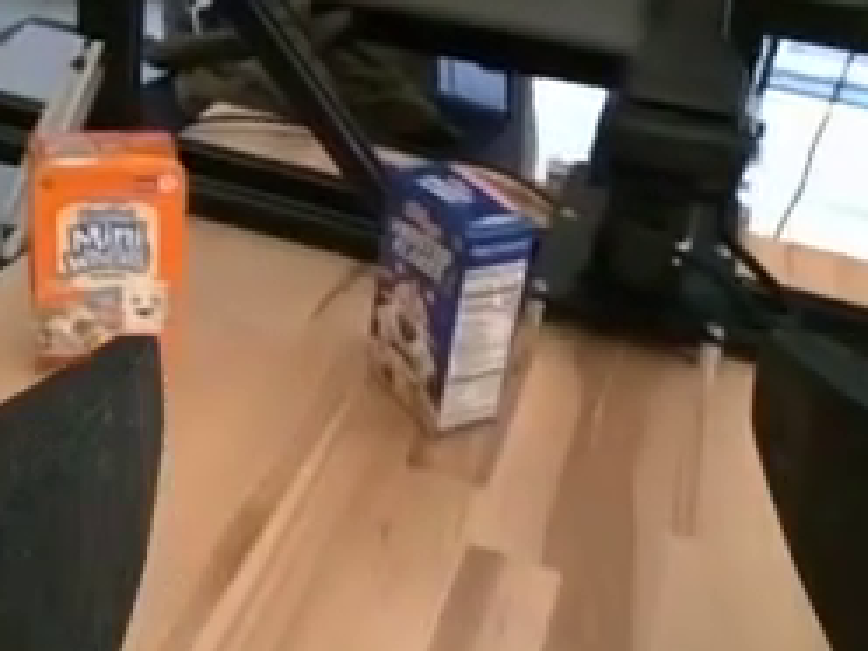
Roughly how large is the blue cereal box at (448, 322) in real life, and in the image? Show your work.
Physical size ≈ 13.2 cm
Endpoints: (436, 429), (466, 175)
Size in pixels = √((466 − 436)² + (429 − 175)²) = 256 px
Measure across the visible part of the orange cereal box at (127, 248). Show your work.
Physical size ≈ 7.6 cm
Endpoints: (29, 248), (183, 248)
Size in pixels = 183 − 29 = 154 px
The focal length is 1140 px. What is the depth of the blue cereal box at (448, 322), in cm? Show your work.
Depth = focal length × physical size ÷ size in pixels = 1140 × 13.2 ÷ 256 = 58.8 cm
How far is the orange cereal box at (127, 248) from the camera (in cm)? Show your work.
Depth = focal length × physical size ÷ size in pixels = 1140 × 7.6 ÷ 154 = 56.3 cm
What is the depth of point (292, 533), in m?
0.515
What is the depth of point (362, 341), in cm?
66.3
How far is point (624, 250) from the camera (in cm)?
69.3
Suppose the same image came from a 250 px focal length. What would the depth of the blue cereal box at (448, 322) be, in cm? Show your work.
Depth = focal length × physical size ÷ size in pixels = 250 × 13.2 ÷ 256 = 12.9 cm
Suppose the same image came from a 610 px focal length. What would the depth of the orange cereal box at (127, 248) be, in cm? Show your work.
Depth = focal length × physical size ÷ size in pixels = 610 × 7.6 ÷ 154 = 30.1 cm
